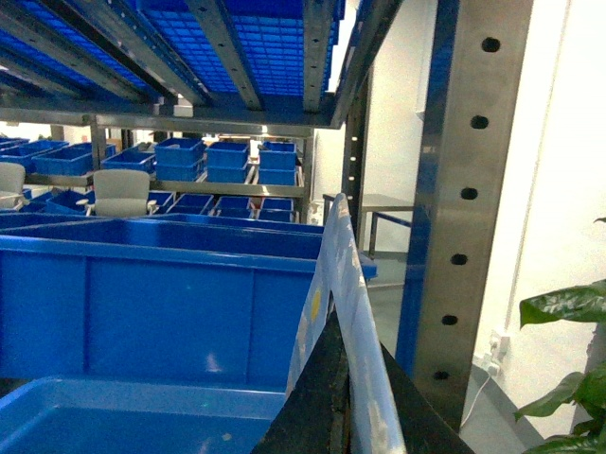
Which one is deeper in the image, point (112, 49) or point (245, 326)? point (112, 49)
Between point (208, 264) and point (272, 315), what's the distance in centimetres? No need to be exact. Don't use digits. nine centimetres
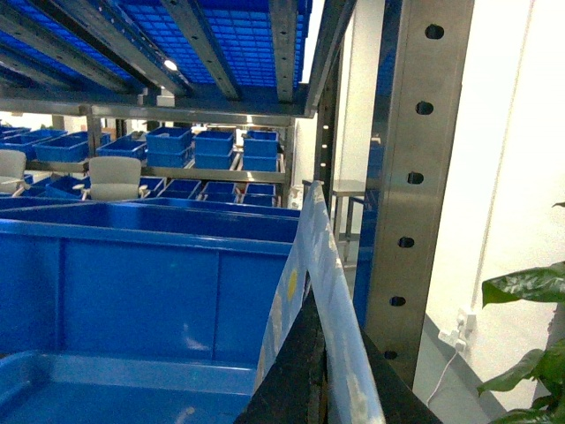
Which one is deeper in the image, point (186, 72) or point (121, 18)? point (186, 72)
Between point (15, 23) and point (101, 381), what's the distance in centimetres? No need to be exact. Don't use digits. fifty-four centimetres
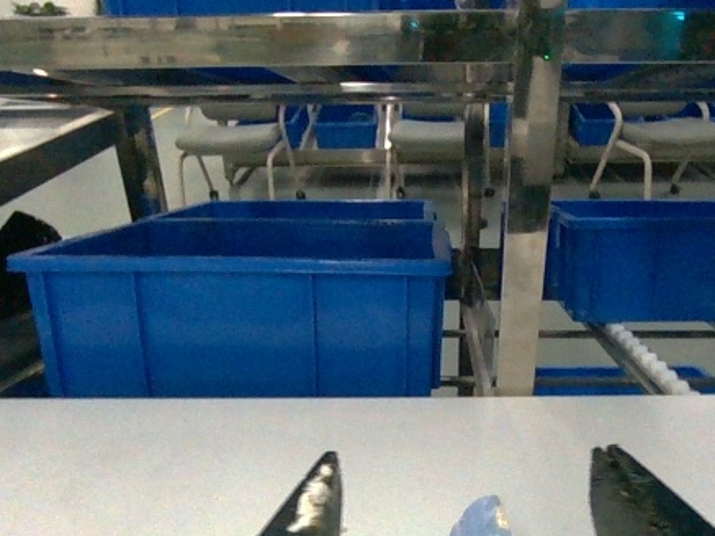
Which one is deeper in the image, point (238, 208) or point (385, 458)? point (238, 208)
Between point (645, 515) and point (25, 504), what's the distance in centimetres? No need to be exact. Don't use digits. fifty-eight centimetres
